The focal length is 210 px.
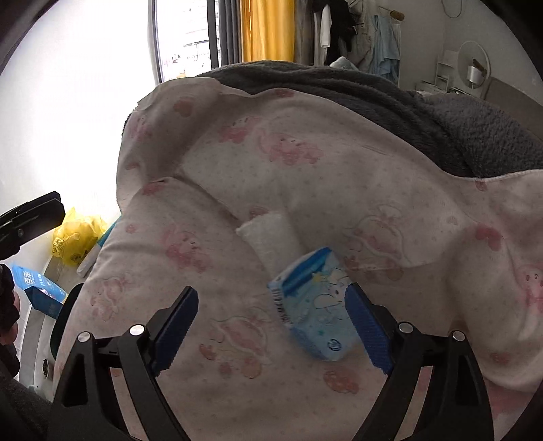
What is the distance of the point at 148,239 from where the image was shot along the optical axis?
0.20 meters

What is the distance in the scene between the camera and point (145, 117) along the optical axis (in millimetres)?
232

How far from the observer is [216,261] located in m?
0.19

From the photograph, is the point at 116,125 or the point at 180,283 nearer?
the point at 180,283

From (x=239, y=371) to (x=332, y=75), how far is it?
0.35 metres

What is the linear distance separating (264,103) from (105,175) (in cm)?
139.0

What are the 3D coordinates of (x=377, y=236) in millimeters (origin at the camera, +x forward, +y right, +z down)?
(132, 74, 5)

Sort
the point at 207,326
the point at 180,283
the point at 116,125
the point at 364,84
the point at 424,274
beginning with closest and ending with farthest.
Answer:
the point at 424,274
the point at 207,326
the point at 180,283
the point at 364,84
the point at 116,125

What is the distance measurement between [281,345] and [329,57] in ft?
5.65

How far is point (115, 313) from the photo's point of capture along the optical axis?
136 millimetres

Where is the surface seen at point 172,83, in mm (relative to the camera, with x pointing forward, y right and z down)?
(211, -134, -199)

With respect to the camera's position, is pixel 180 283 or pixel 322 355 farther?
pixel 180 283

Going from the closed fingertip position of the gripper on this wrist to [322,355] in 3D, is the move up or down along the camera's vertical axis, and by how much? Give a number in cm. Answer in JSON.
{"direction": "down", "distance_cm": 4.8}

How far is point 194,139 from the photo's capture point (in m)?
0.26

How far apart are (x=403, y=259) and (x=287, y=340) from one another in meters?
0.10

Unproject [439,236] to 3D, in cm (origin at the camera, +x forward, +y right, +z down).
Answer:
(10.7, 11.4, 0.5)

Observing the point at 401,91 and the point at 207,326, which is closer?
the point at 207,326

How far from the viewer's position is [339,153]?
0.529 feet

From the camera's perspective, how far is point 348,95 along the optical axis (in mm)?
207

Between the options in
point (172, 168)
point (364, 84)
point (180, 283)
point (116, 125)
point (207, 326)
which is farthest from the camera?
point (116, 125)

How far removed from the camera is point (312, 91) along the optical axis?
216 millimetres

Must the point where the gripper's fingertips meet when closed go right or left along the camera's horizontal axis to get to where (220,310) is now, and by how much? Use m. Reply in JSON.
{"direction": "left", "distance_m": 0.041}

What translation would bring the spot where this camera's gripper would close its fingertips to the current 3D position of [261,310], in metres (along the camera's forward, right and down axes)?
(0.027, -0.009, 0.028)

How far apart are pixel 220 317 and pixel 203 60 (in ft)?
10.60

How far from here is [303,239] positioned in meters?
0.17

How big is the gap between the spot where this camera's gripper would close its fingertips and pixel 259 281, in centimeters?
4.8

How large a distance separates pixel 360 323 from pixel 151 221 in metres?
0.25
